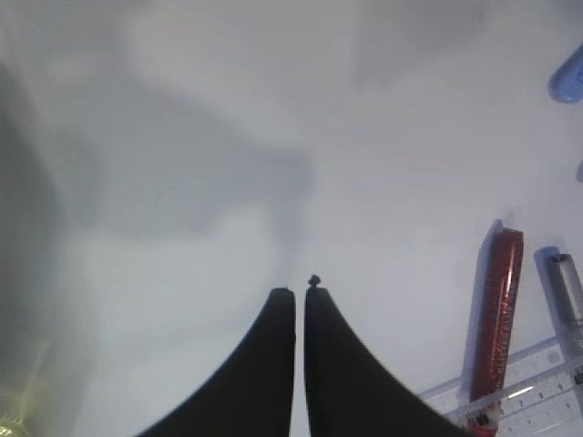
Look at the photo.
The depth of pixel [526, 139] is 0.215 m.
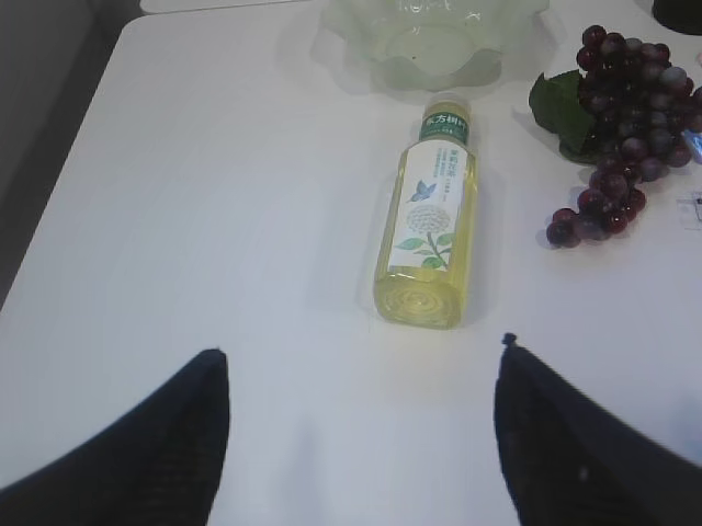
The depth of pixel [434, 75] is 0.524 m.
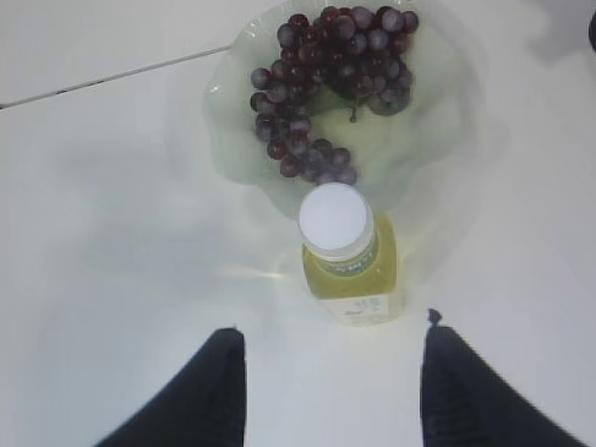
The depth of pixel [16, 142] is 0.632 m.
